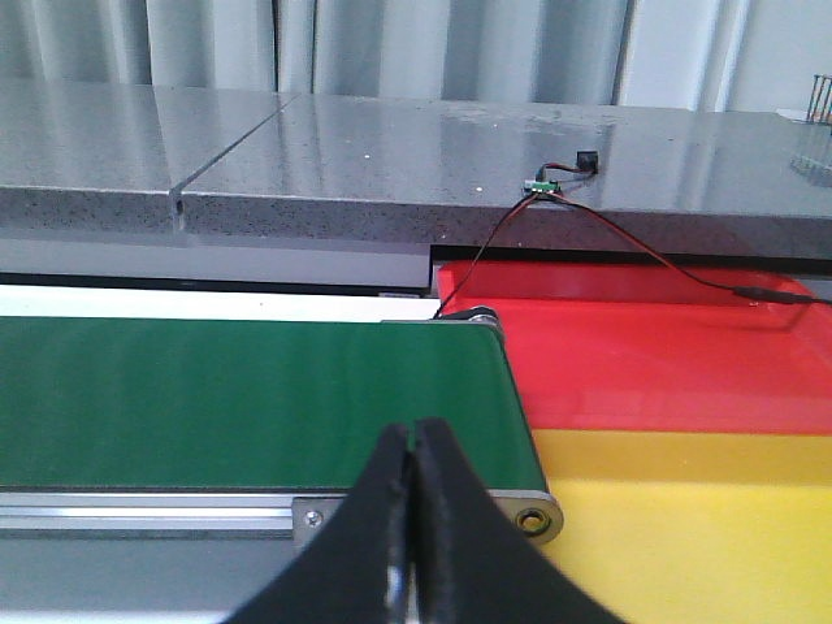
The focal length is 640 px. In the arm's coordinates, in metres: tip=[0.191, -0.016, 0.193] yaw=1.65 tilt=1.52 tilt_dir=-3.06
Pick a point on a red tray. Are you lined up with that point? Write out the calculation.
Red tray: pixel (616, 347)
Spot straight below the gripper: below the picture
Offset right in the picture ≈ 0.157 m
Offset up in the picture ≈ 0.370 m
Picture right, in the arm's axes = (cos(yaw), sin(yaw)) = (cos(1.65), sin(1.65)) = (-0.079, 0.997)
Picture up, in the arm's axes = (-sin(yaw), cos(yaw)) = (-0.997, -0.079)
Move = offset right * picture right + offset up * picture up = 0.157 * (-0.079, 0.997) + 0.370 * (-0.997, -0.079) = (-0.381, 0.127) m
Target = tip + move = (0.191, -0.016) + (-0.381, 0.127) = (-0.190, 0.111) m
Length of the move = sqrt((-0.381)^2 + 0.127^2) = 0.402 m
Lined up (within 0.02 m)? 0.402 >= 0.02, so no
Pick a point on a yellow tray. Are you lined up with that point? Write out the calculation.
Yellow tray: pixel (692, 527)
Spot straight below the gripper: below the picture
Offset right in the picture ≈ 0.144 m
Offset up in the picture ≈ 0.178 m
Picture right, in the arm's axes = (cos(yaw), sin(yaw)) = (cos(1.65), sin(1.65)) = (-0.079, 0.997)
Picture up, in the arm's axes = (-sin(yaw), cos(yaw)) = (-0.997, -0.079)
Move = offset right * picture right + offset up * picture up = 0.144 * (-0.079, 0.997) + 0.178 * (-0.997, -0.079) = (-0.189, 0.130) m
Target = tip + move = (0.191, -0.016) + (-0.189, 0.130) = (0.002, 0.114) m
Length of the move = sqrt((-0.189)^2 + 0.130^2) = 0.229 m
Lined up (within 0.02 m)? 0.229 >= 0.02, so no
